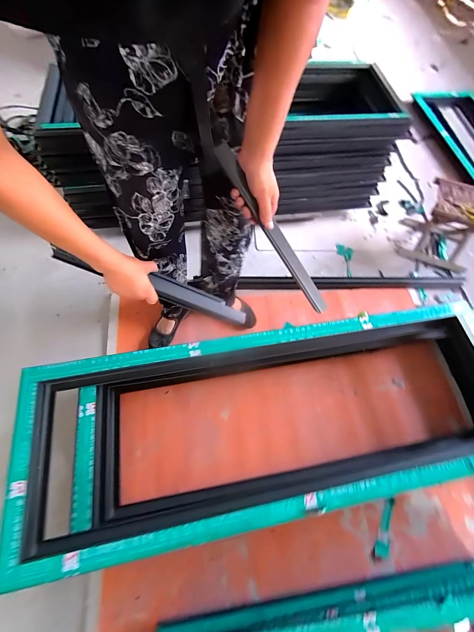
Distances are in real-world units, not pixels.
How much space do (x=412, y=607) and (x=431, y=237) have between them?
144.4 centimetres

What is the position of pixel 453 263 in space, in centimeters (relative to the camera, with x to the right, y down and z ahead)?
(105.1, -25.6, 130.7)

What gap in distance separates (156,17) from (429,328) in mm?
1102

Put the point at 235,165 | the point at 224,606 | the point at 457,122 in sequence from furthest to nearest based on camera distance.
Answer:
the point at 457,122, the point at 224,606, the point at 235,165

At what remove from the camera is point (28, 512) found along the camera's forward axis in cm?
64.2

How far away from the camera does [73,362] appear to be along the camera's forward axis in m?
0.78

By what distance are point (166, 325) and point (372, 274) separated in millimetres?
977

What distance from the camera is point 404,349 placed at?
1116 mm

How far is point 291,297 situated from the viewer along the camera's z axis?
1.19 metres

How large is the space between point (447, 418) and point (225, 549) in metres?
0.90

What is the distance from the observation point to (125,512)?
0.81 metres

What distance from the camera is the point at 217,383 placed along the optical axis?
3.207ft

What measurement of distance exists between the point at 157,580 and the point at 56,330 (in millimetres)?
990

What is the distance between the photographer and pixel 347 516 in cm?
86.4

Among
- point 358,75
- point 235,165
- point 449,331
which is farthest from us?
point 358,75

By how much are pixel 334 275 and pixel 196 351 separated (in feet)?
2.70

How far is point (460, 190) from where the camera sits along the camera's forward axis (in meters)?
1.17

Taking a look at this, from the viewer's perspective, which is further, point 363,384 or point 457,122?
point 457,122

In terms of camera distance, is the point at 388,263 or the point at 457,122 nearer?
the point at 388,263

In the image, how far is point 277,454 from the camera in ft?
3.01

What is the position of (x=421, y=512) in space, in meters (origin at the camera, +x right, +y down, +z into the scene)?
(0.599, 0.640, 0.877)

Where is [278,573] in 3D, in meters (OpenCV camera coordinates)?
(0.124, 0.765, 0.801)

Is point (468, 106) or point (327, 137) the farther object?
point (468, 106)
